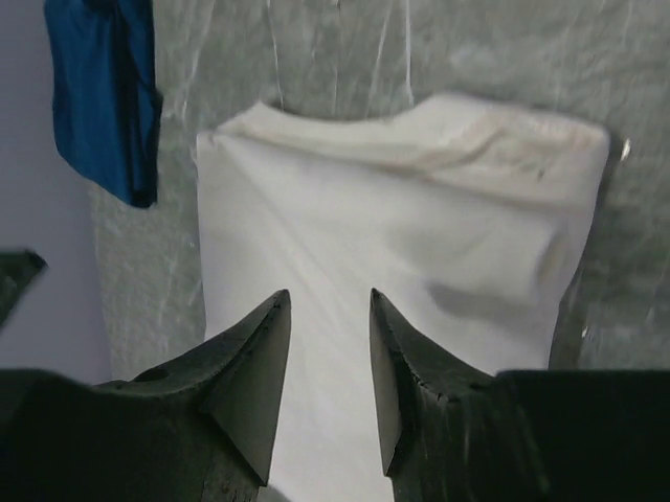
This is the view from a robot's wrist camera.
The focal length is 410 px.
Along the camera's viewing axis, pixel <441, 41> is 178 millimeters out.
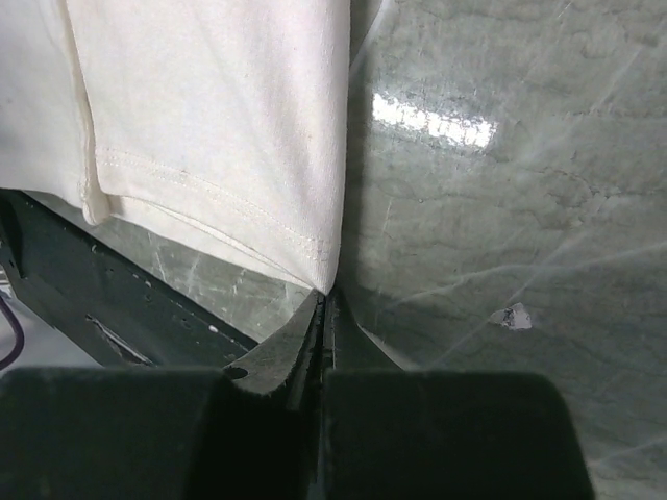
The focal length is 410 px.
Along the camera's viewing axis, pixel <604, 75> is 82 millimeters out.
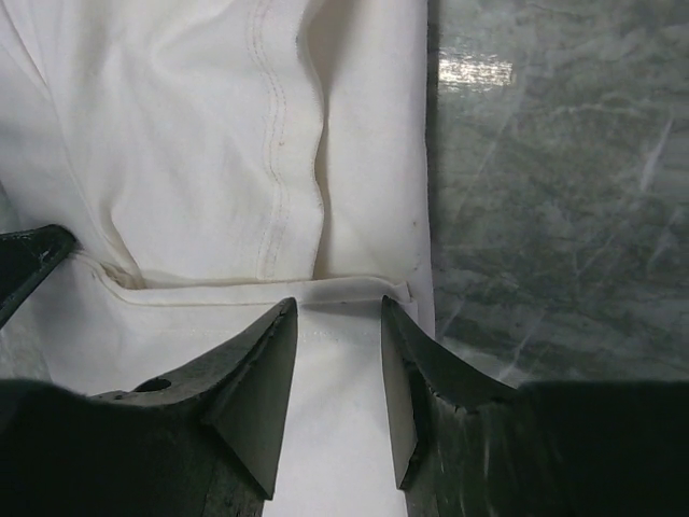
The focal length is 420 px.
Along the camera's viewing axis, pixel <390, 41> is 116 millimeters out.
